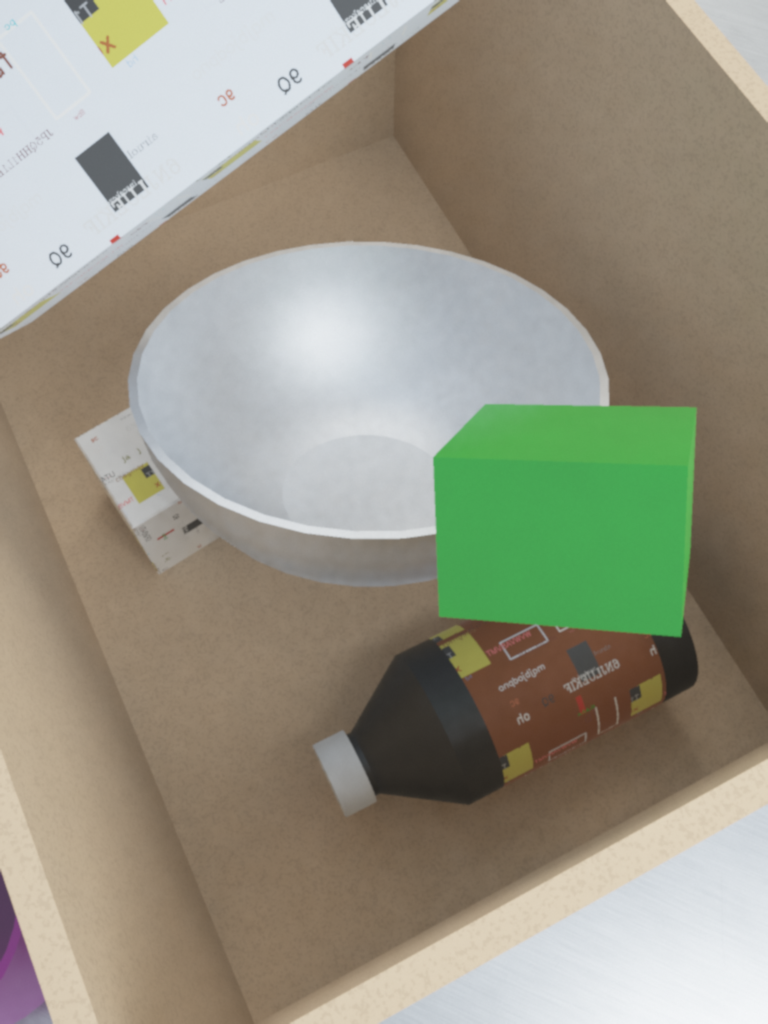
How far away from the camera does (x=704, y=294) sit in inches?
13.68

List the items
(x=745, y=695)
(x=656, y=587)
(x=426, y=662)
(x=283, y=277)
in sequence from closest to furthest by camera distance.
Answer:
(x=656, y=587) → (x=426, y=662) → (x=283, y=277) → (x=745, y=695)

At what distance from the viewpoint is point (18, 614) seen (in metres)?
0.299

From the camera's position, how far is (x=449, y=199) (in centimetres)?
52.3

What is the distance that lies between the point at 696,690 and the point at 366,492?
0.560 ft

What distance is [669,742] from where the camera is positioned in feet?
1.418

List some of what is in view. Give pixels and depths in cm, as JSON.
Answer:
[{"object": "bottle", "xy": [497, 707], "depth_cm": 37.4}, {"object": "bowl", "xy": [343, 396], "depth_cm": 42.9}]

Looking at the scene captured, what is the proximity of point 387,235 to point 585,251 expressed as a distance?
0.491ft

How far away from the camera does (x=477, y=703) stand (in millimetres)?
373

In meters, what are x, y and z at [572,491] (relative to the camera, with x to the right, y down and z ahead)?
(0.043, -0.005, 0.235)

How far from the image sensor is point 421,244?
1.742 ft

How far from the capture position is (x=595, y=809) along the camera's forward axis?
421 mm

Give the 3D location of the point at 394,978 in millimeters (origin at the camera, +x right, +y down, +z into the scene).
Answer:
(2, 91, 199)

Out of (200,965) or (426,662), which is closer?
(200,965)

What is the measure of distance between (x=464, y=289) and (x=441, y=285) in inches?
0.40

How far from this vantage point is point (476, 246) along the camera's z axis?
0.516 meters

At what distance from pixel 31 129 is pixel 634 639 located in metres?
0.266

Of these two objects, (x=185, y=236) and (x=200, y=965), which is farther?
(x=185, y=236)
